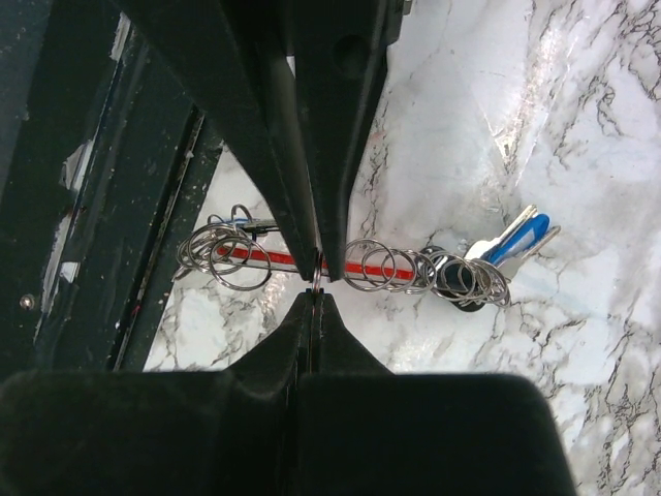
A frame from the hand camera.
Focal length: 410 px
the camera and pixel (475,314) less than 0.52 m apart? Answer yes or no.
Yes
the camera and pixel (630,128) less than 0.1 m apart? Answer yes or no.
No
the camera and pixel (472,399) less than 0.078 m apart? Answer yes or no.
Yes
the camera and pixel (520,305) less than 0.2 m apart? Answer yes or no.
No
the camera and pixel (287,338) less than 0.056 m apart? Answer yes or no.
No
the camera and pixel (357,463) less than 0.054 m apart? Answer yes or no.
Yes
